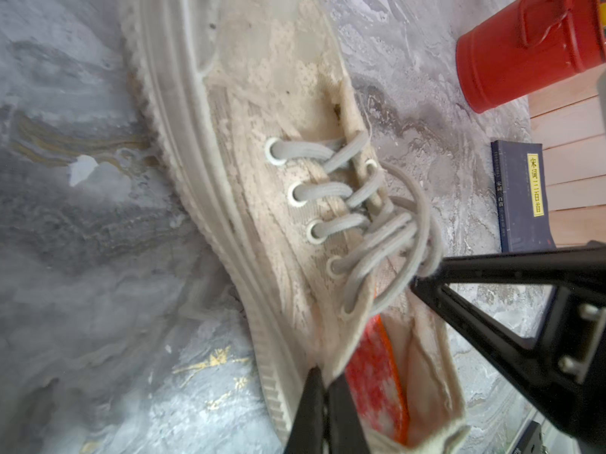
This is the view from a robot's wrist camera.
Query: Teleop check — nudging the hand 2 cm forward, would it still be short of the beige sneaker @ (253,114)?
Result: Yes.
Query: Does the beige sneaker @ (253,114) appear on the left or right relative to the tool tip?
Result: left
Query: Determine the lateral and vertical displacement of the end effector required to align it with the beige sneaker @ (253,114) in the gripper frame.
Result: Left by 2.8 cm and up by 8.2 cm.
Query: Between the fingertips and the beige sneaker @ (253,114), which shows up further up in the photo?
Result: The beige sneaker @ (253,114).
